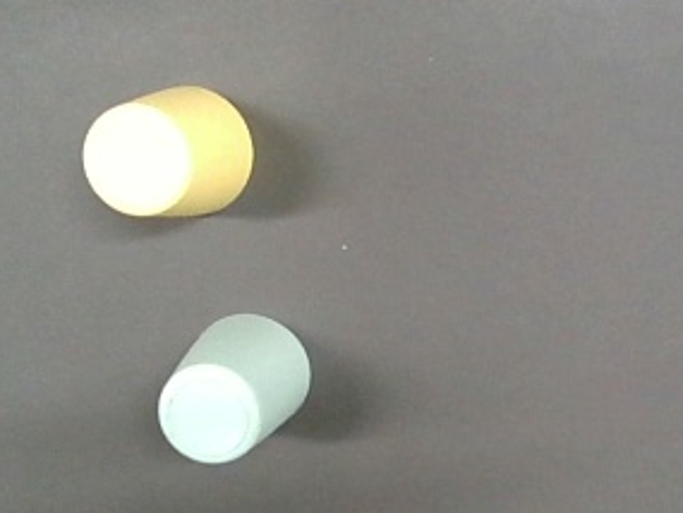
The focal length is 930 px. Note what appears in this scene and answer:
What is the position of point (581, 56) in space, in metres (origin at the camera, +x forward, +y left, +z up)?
(0.527, -0.138, 0.115)

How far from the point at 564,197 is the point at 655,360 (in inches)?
4.55

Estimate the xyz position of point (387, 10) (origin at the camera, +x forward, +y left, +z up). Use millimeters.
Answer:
(540, -27, 140)

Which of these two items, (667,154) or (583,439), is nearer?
(667,154)

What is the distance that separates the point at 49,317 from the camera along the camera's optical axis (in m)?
0.602

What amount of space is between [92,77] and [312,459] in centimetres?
26.7

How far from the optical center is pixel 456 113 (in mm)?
543

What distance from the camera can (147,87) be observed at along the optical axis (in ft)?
1.865

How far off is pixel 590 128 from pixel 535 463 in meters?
0.211

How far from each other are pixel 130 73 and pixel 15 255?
135 mm

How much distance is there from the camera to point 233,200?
0.571 meters

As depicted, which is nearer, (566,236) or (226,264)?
(566,236)

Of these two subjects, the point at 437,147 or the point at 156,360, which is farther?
the point at 156,360

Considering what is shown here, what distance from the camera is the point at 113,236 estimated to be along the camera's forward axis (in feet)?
1.927

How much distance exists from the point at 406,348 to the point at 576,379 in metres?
0.107

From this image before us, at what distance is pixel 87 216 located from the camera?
1.928ft

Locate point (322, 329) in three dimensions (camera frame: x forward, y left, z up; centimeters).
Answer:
(57.7, 1.1, -4.6)

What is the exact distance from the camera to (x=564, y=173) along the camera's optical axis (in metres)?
0.539

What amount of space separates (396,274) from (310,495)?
0.511 ft

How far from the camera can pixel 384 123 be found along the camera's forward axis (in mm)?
551

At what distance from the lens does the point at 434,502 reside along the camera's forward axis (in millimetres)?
585
